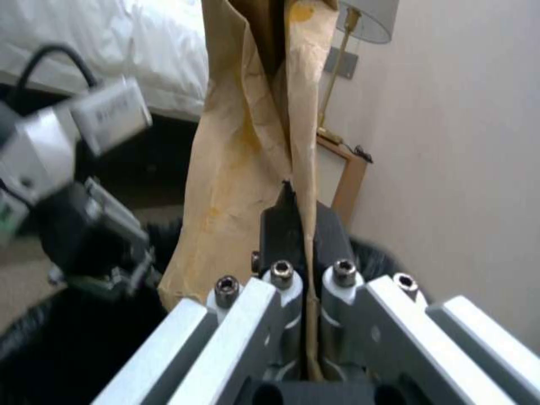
1. Judging by depth only, is point <80, 133> nearer to the viewer than point <449, 151>? (Y/N)
Y.
2. Camera distance of point <486, 76>? I need it in centimetres.
Looks like 105.4 cm.
3. distance camera point <530, 322>
I need it in centimetres.
99.3 cm or so.
4. Estimate how far from the lens point <410, 17> is. I need it in centimetres.
118.6 cm.
5. What distance is point <507, 133> from the camera at? I need it in centimetres.
About 102.3 cm from the camera.
6. I'd like the distance from the camera to point <148, 40>. I need it in centimetres.
67.7 cm, roughly.
